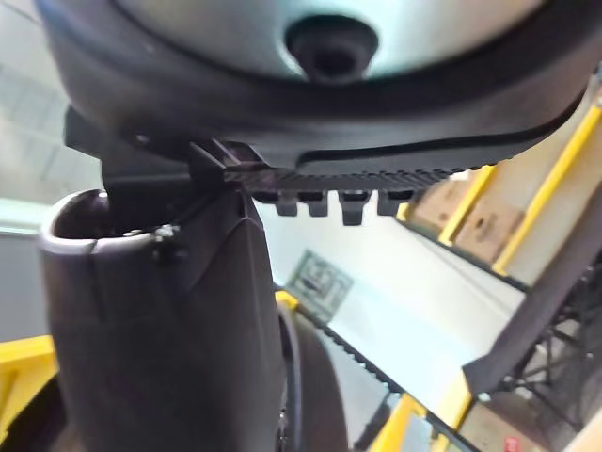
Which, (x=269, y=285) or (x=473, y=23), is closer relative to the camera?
(x=473, y=23)

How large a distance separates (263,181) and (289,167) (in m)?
0.011

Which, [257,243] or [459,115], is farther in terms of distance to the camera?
[257,243]

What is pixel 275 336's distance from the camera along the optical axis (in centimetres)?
8.6

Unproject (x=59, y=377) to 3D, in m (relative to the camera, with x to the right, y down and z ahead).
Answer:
(-0.054, 0.032, 0.061)

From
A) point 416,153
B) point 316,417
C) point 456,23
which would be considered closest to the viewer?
point 456,23

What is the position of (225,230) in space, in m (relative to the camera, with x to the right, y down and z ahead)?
(-0.020, 0.000, 0.069)

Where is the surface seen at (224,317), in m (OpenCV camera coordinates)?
(-0.019, 0.020, 0.066)

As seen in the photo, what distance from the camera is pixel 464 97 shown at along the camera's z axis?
5.3cm

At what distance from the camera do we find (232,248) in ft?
0.233

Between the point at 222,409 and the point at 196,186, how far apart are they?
0.052m

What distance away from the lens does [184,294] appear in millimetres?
57

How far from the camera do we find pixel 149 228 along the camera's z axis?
0.211ft

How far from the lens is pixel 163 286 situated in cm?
5.5

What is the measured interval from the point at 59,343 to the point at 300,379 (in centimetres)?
11.5

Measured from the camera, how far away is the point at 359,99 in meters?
0.054

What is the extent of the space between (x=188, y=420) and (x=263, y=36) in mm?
75

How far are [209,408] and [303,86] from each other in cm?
7.0

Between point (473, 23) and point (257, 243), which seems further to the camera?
point (257, 243)

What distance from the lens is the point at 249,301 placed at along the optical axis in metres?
0.074

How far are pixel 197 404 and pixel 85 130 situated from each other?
64mm

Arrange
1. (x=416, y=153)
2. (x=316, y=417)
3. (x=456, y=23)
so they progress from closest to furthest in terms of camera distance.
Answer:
(x=456, y=23), (x=416, y=153), (x=316, y=417)

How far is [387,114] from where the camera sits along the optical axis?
0.055 m
